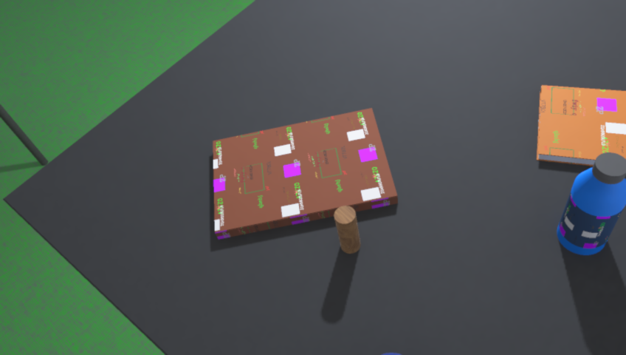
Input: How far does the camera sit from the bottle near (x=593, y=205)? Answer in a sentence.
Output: From where the picture was taken, the bottle near (x=593, y=205) is about 55.1 cm away.
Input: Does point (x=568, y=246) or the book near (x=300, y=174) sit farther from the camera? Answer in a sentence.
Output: Between the book near (x=300, y=174) and point (x=568, y=246), the one that lies farther from the camera is the book near (x=300, y=174).
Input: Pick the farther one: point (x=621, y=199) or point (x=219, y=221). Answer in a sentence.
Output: Of point (x=621, y=199) and point (x=219, y=221), the more remote from the camera is point (x=219, y=221).
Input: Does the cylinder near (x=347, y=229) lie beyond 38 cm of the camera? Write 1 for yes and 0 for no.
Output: 1
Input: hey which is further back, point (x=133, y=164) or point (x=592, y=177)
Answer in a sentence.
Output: In this photo, of point (x=133, y=164) and point (x=592, y=177), the more distant one is point (x=133, y=164).
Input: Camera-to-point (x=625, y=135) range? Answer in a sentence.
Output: The distance from the camera to point (x=625, y=135) comes out to 69.5 cm.
